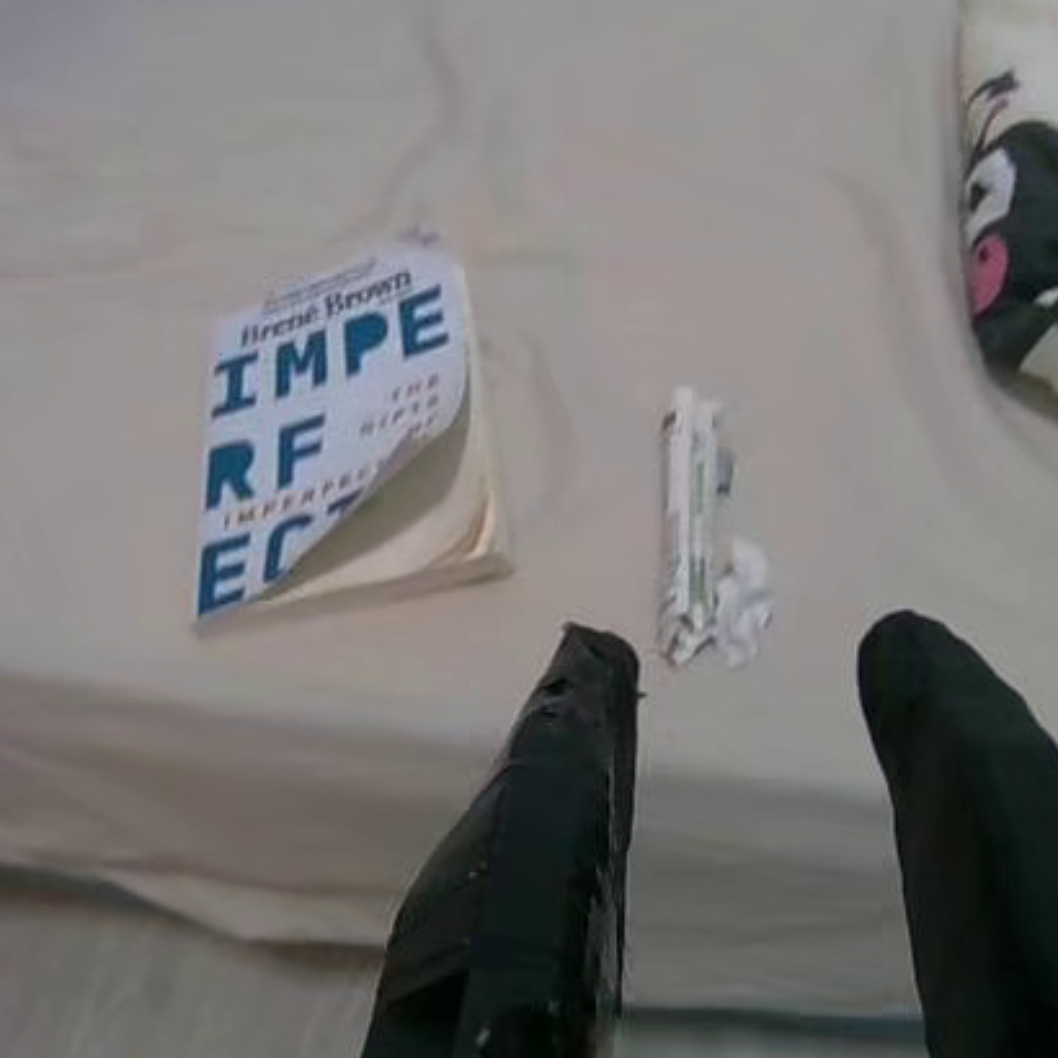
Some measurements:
width (the book):
14.3 cm
depth to the book:
48.9 cm
